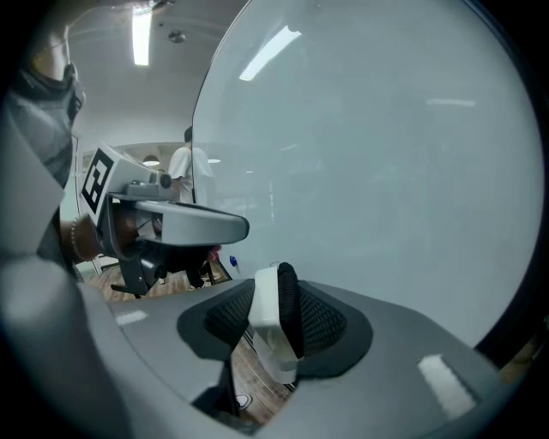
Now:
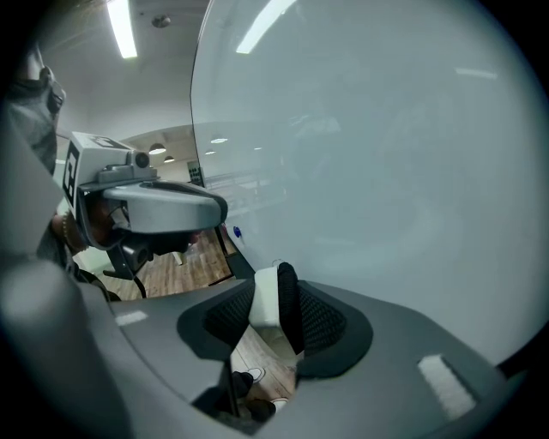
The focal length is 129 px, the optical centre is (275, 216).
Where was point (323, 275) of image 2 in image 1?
hidden
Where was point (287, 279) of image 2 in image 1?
on the gripper
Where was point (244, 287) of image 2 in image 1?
on the gripper
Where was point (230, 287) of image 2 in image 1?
on the gripper
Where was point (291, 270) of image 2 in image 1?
on the gripper
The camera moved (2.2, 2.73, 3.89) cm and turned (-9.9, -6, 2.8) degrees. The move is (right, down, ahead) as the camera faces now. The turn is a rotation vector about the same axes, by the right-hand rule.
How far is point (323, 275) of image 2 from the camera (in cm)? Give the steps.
Match in image 1: hidden, so can't triangulate
Depth by eye ≈ 11.6 cm
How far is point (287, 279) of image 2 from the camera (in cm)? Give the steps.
Match in image 1: it moves with the camera, so can't triangulate
Depth by eye ≈ 10.2 cm
